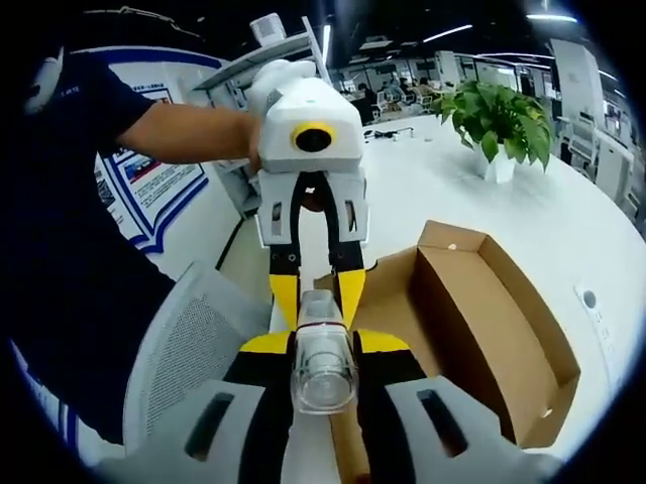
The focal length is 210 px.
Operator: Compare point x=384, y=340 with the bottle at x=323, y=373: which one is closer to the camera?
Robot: the bottle at x=323, y=373
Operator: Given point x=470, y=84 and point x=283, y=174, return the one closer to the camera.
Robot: point x=283, y=174
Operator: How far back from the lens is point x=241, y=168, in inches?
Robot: approximately 102.0 in
